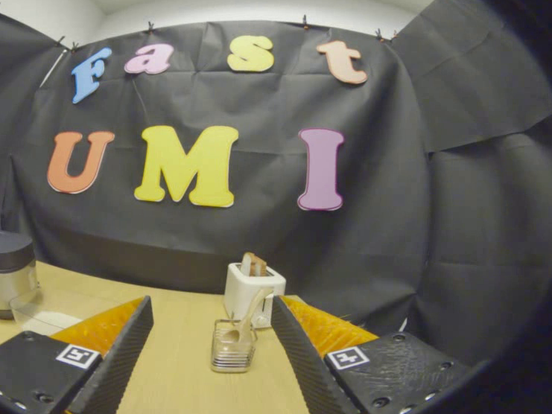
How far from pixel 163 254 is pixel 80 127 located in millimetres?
758

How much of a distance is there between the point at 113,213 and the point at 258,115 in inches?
26.35

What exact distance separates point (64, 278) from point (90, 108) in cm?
85.7

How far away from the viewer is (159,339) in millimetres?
414

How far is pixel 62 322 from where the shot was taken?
32.5 cm

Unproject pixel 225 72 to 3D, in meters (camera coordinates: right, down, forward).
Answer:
(-0.167, -0.623, 0.853)

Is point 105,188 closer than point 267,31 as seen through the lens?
Yes

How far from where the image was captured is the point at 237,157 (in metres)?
0.804

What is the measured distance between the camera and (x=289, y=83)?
860mm

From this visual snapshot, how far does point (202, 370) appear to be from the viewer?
33.9 centimetres

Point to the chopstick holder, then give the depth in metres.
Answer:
(233, 346), 0.361 metres

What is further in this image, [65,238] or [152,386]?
[65,238]

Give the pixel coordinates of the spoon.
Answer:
(250, 311)

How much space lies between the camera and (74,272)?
689 mm

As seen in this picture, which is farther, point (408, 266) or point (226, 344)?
point (408, 266)

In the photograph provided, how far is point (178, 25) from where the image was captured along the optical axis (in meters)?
0.877

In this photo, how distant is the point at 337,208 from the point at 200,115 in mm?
616

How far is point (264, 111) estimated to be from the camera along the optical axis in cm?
83.9

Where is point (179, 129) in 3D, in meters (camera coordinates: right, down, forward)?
(-0.336, -0.324, 0.804)
